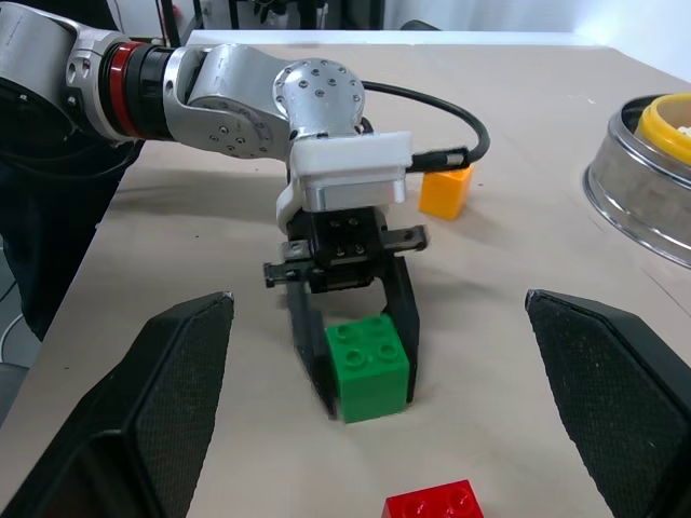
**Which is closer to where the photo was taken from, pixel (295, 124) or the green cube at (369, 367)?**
The green cube at (369, 367) is in front.

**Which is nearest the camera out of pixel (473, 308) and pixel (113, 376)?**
Pixel (113, 376) is nearer.

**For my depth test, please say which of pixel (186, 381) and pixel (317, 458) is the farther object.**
Looks like pixel (317, 458).

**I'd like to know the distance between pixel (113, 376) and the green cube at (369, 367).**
About 131mm, straight-line.

